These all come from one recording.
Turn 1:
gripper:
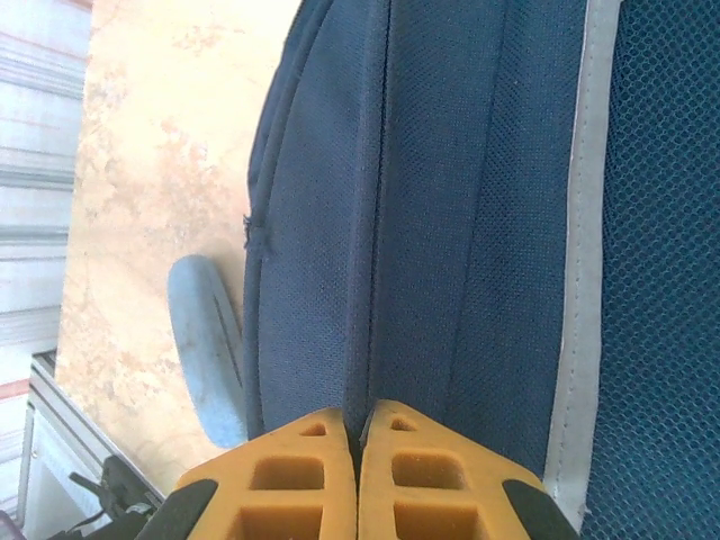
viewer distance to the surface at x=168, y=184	0.415 metres
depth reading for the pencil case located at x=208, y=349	0.347 metres
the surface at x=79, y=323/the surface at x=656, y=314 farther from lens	the surface at x=79, y=323
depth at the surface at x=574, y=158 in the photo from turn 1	0.137 metres
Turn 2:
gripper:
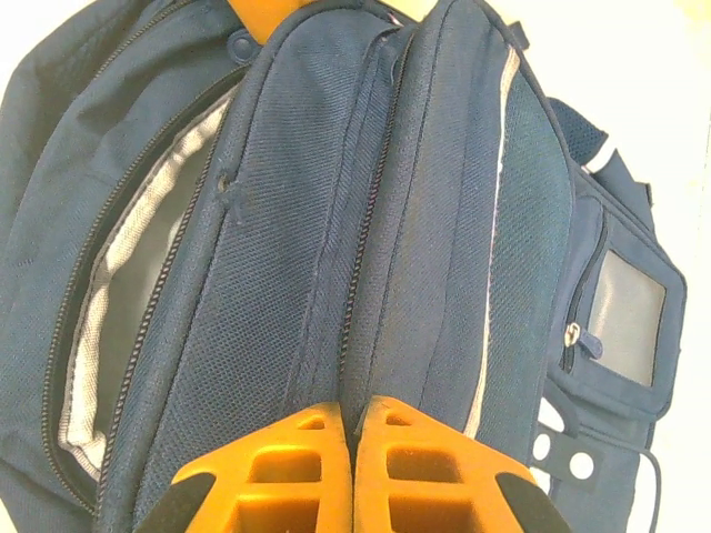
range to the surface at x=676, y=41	0.477 metres
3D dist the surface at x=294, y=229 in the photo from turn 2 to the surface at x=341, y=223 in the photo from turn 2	0.012 metres
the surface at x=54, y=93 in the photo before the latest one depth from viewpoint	0.473 metres
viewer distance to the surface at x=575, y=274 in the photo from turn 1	0.134 metres
